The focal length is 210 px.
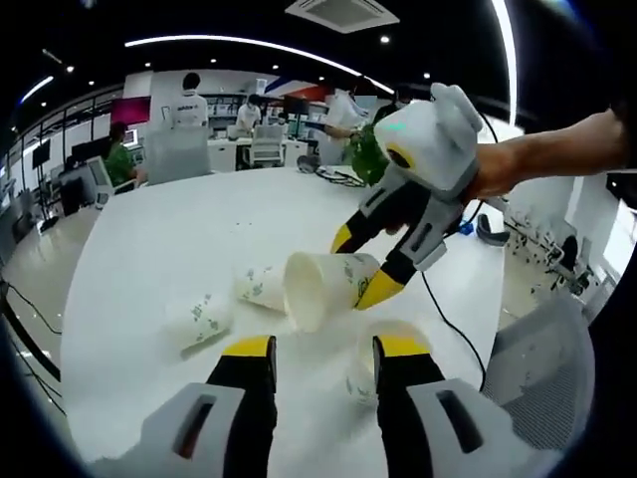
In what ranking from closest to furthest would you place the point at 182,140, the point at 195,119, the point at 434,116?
the point at 434,116 → the point at 182,140 → the point at 195,119

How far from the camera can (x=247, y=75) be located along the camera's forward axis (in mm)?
3883

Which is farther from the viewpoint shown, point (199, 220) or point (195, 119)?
point (195, 119)

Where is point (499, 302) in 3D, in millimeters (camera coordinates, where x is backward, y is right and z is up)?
(-360, 427, -153)

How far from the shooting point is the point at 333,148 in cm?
146.0

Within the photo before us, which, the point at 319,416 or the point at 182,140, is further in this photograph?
the point at 182,140

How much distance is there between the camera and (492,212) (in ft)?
3.975

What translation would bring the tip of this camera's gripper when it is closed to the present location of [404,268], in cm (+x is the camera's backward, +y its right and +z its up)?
(-4.4, 7.1, 2.6)

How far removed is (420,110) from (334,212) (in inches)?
21.73

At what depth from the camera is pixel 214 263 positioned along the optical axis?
0.367m

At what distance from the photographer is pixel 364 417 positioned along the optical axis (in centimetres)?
17.1

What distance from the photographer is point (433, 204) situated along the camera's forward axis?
160 mm

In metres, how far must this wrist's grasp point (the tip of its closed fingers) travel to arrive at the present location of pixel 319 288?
0.043

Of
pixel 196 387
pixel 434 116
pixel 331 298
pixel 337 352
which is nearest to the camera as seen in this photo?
pixel 196 387

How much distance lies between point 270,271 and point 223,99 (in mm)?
5424

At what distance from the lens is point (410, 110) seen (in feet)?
0.402

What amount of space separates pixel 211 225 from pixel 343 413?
0.499 m

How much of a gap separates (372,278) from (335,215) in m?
0.479

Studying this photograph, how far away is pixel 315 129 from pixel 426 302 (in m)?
5.570

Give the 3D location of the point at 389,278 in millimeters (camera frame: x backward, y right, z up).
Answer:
(-173, 57, -34)

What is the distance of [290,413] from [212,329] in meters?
0.135

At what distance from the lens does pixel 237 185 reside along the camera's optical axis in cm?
79.4

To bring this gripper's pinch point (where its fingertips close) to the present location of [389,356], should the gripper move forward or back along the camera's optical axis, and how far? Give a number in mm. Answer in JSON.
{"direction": "back", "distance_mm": 43}

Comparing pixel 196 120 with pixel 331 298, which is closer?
pixel 331 298

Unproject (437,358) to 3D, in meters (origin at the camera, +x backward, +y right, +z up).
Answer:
(-0.247, 0.172, -0.180)

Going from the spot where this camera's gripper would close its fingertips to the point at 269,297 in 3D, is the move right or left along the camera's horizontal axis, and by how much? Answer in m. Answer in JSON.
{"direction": "left", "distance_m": 0.071}

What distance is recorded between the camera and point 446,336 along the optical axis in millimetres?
284
